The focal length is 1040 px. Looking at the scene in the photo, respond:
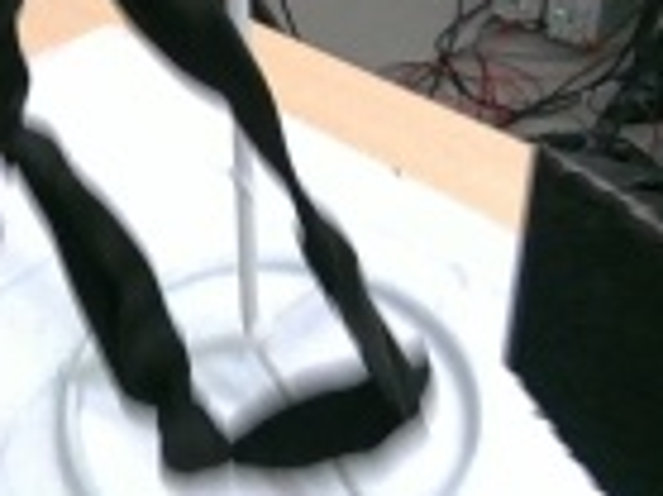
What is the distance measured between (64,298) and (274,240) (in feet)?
0.279

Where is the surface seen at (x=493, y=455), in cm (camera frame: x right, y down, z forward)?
(4.6, 6.2, 34.0)

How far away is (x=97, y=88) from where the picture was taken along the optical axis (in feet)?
1.625

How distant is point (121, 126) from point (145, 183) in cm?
4.6

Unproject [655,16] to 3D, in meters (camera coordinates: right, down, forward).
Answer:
(0.427, -0.319, 1.542)

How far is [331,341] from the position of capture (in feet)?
1.229

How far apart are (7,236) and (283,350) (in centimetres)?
12.8

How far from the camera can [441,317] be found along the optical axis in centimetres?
38.1

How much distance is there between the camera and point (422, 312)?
38.3 centimetres

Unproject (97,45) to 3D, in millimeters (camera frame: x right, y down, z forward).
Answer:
(-120, -105, 524)

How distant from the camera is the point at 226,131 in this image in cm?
46.8

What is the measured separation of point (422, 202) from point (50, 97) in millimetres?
187

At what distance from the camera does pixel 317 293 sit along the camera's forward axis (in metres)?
0.392

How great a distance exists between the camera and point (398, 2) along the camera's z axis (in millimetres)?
1883

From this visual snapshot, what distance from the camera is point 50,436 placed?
13.30 inches

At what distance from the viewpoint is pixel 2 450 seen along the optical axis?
33.2 centimetres
